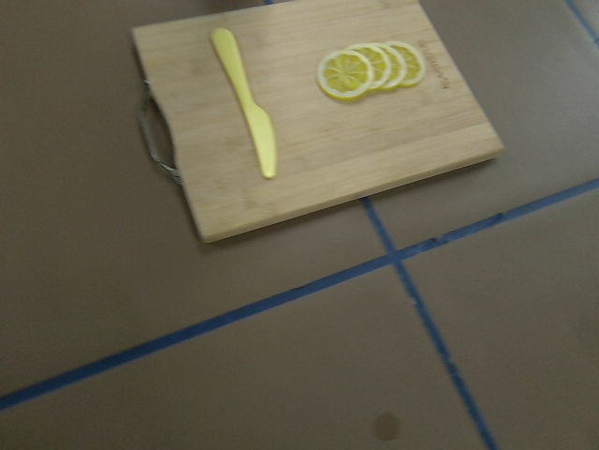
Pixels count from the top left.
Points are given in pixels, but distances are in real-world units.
1. I'm wondering how far pixel (446, 430) is from pixel (223, 333). Round it. Say it as you would aloud.
Twenty-one centimetres
2. Find the depth of pixel (218, 31). Round it. Say it as you would aloud.
Forty-six centimetres
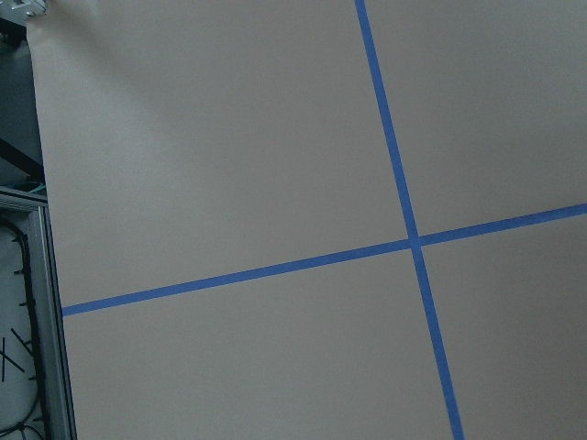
3. I'm wondering how far pixel (546, 42) is from pixel (128, 269). Round it. Say it as you would aloud.
Fifty centimetres
4. Find the depth of pixel (257, 382). Round it. Say it as you would aloud.
Forty-four centimetres
